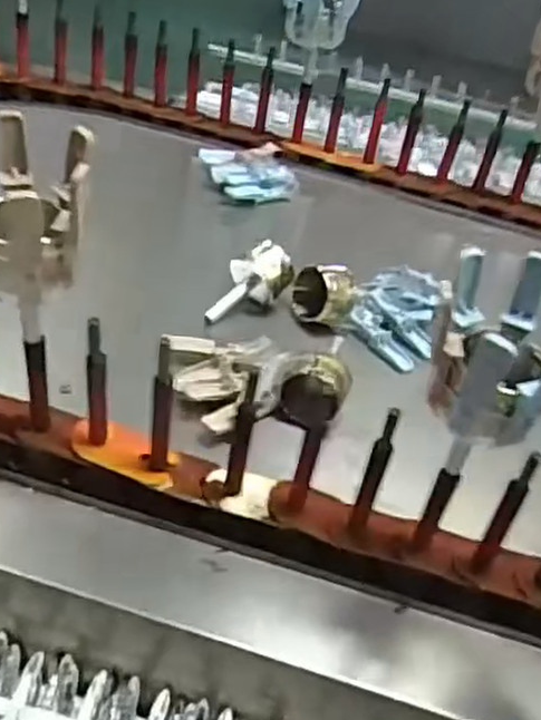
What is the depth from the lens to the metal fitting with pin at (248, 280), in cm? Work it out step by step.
Opposite edges: (275, 243), (210, 325)
Actual span across the line of sight ≈ 11.1 cm
Span in pixels = √((275 − 210)² + (325 − 243)²) = 105 px
Focal length ≈ 820 px
Depth = focal length × actual span / span in pixels = 820 × 11.1 / 105 = 86.7 cm
